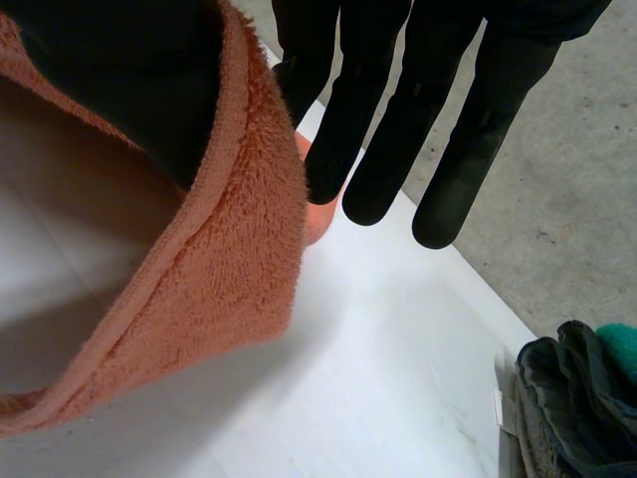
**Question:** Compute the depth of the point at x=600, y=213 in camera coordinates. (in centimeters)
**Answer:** About 53.1 centimeters

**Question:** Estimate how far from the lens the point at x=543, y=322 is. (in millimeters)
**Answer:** About 588 millimeters

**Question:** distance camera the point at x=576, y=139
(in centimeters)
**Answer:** About 52.6 centimeters

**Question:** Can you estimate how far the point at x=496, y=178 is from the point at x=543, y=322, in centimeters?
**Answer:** About 22.9 centimeters

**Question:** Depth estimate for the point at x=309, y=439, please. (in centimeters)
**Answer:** About 17.3 centimeters

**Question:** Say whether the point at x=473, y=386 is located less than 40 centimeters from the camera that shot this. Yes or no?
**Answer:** Yes

